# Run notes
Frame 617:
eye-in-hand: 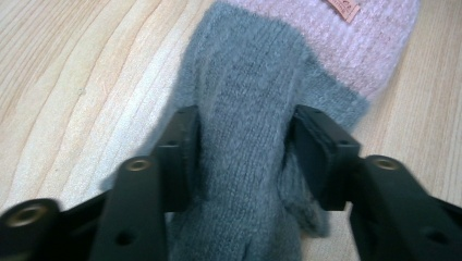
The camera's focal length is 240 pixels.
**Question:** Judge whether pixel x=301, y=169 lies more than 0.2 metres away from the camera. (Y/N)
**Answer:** N.

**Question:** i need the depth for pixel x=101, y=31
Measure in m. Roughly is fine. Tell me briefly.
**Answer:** Along the camera's viewing axis, pixel x=101, y=31 is 0.13 metres out.

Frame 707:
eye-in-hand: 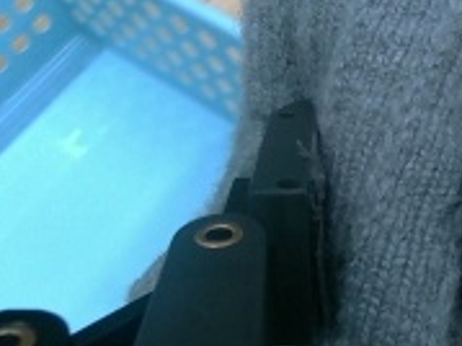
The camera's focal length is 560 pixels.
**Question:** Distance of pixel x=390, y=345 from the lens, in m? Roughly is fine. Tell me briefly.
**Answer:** Pixel x=390, y=345 sits 0.08 metres from the camera.

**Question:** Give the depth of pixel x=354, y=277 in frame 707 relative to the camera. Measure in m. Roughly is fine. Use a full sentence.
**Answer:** The camera is separated from pixel x=354, y=277 in frame 707 by 0.09 metres.

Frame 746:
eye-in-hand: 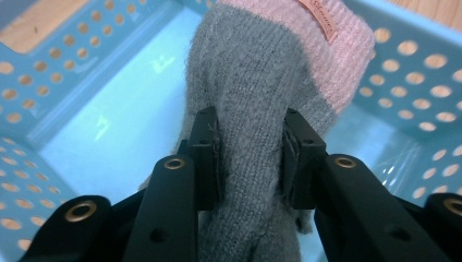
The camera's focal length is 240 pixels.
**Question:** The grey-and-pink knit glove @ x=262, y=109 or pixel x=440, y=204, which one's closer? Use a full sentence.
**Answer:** Measured from the camera, the closer of pixel x=440, y=204 and the grey-and-pink knit glove @ x=262, y=109 is pixel x=440, y=204.

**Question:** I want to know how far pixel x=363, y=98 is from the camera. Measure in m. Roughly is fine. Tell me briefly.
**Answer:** The z-distance from the camera to pixel x=363, y=98 is 0.18 metres.

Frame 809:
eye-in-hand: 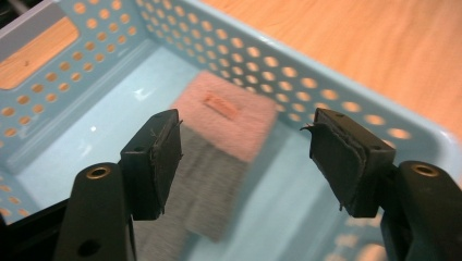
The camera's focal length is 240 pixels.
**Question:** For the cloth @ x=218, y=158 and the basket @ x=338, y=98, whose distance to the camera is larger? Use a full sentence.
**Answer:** Comparing the cloth @ x=218, y=158 with the basket @ x=338, y=98, the object at greater depth is the cloth.

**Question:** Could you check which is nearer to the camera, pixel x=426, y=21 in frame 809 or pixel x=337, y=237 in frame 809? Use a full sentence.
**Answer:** Between pixel x=426, y=21 in frame 809 and pixel x=337, y=237 in frame 809, the one that comes first in depth is pixel x=337, y=237 in frame 809.

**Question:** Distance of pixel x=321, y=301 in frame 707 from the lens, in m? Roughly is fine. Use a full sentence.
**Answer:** Looking through the camera, pixel x=321, y=301 in frame 707 is about 0.09 metres away.

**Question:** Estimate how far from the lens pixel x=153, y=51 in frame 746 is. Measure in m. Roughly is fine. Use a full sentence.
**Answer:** The distance from the camera to pixel x=153, y=51 in frame 746 is 0.23 metres.

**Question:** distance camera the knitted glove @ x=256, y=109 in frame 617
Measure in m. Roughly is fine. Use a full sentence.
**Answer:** The knitted glove @ x=256, y=109 in frame 617 sits 0.09 metres from the camera.

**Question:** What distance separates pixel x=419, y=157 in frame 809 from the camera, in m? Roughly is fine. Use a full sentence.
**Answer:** The z-distance from the camera to pixel x=419, y=157 in frame 809 is 0.13 metres.

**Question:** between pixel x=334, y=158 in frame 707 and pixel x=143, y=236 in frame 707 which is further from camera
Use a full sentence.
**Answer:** Of pixel x=334, y=158 in frame 707 and pixel x=143, y=236 in frame 707, the one sitting further away is pixel x=143, y=236 in frame 707.

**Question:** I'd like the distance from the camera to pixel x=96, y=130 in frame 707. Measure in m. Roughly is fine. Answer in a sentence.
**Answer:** The camera's distance to pixel x=96, y=130 in frame 707 comes out to 0.31 metres.

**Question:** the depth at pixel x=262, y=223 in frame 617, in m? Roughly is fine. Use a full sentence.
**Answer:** Relative to the camera, pixel x=262, y=223 in frame 617 sits at a depth of 0.08 metres.

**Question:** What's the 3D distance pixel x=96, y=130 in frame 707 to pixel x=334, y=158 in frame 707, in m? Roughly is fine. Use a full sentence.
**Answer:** Going straight from pixel x=96, y=130 in frame 707 to pixel x=334, y=158 in frame 707 covers 0.23 metres.

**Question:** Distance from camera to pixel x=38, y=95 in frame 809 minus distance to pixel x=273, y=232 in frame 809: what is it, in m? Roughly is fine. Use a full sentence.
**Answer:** The distance from the camera to pixel x=38, y=95 in frame 809 exceeds that to pixel x=273, y=232 in frame 809 by 0.03 metres.

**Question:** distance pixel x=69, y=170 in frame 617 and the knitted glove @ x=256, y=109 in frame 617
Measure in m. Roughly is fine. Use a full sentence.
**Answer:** The 3D distance between pixel x=69, y=170 in frame 617 and the knitted glove @ x=256, y=109 in frame 617 comes to 0.09 metres.

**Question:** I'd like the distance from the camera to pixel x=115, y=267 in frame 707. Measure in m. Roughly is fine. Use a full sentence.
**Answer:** The estimated depth of pixel x=115, y=267 in frame 707 from the camera is 0.27 metres.

